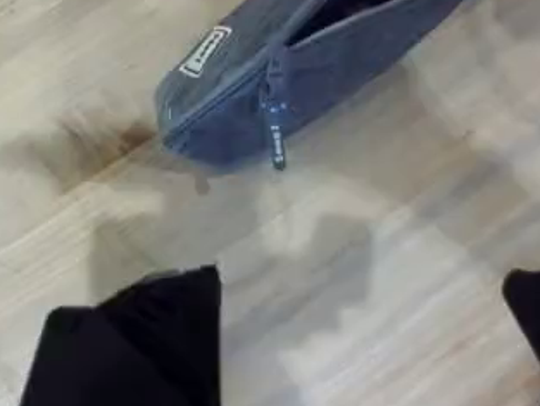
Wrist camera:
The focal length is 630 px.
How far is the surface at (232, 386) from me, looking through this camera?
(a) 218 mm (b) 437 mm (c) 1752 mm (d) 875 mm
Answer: (b) 437 mm
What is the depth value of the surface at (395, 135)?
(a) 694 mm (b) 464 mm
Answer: (b) 464 mm
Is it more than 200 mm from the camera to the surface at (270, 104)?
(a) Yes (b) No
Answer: (a) Yes
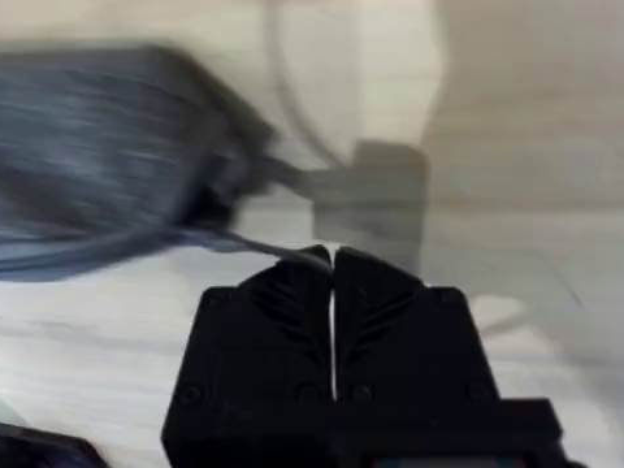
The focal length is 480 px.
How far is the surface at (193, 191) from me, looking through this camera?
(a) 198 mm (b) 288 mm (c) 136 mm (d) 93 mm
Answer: (a) 198 mm
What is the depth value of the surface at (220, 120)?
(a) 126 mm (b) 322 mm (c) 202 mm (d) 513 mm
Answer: (c) 202 mm
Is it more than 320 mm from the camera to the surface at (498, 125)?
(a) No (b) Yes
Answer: (a) No
